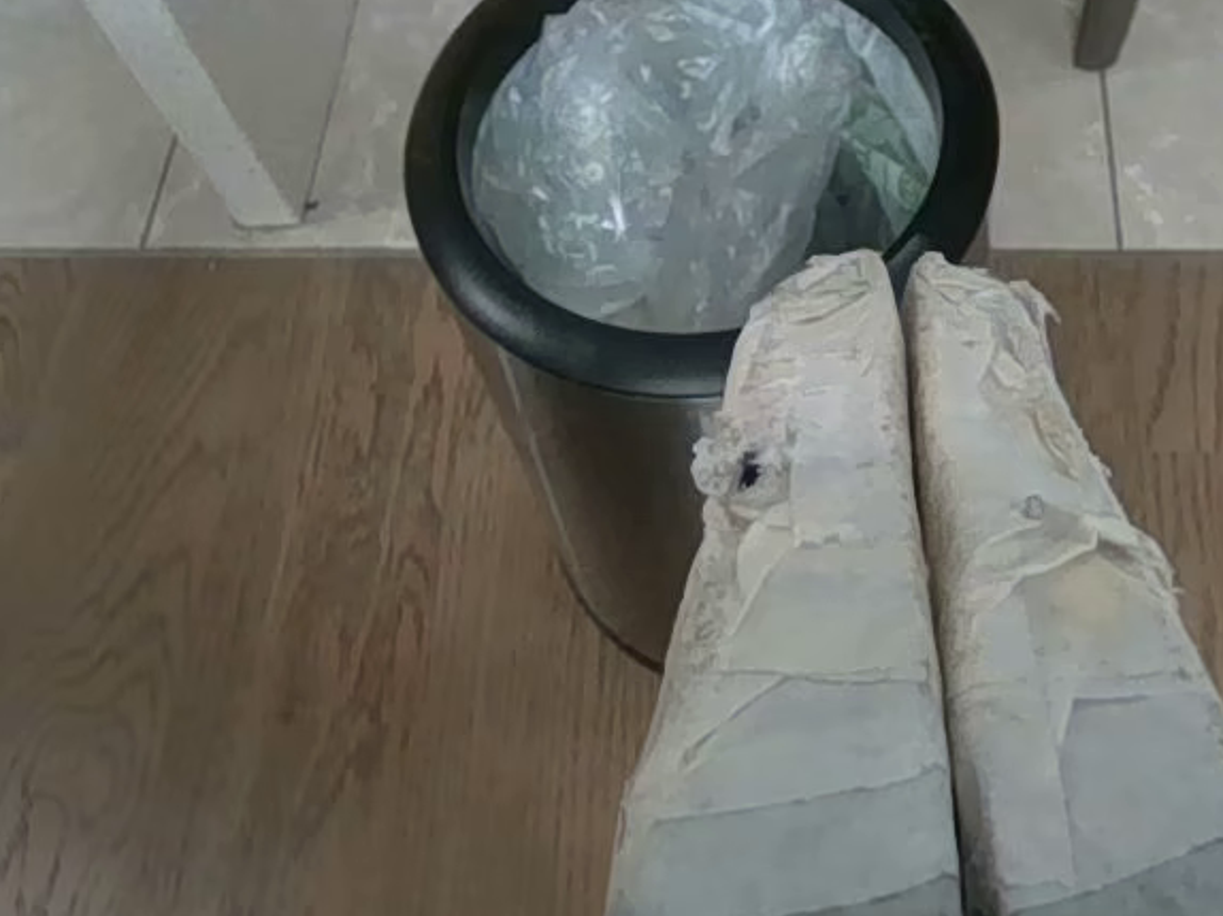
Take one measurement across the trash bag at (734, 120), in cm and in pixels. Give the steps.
Actual span ≈ 17.1 cm
Edges: (496, 246), (890, 38)
Span in pixels = √((890 - 496)² + (246 - 38)²) = 446 px
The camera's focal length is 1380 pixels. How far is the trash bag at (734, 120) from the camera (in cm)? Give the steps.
Depth = focal length · actual span / span in pixels = 1380 · 17.1 / 446 = 52.9 cm
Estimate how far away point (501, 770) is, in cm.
71.0
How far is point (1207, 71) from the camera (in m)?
0.902
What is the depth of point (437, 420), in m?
0.810
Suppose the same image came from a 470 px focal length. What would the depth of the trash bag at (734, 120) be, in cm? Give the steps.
Depth = focal length · actual span / span in pixels = 470 · 17.1 / 446 = 18.0 cm
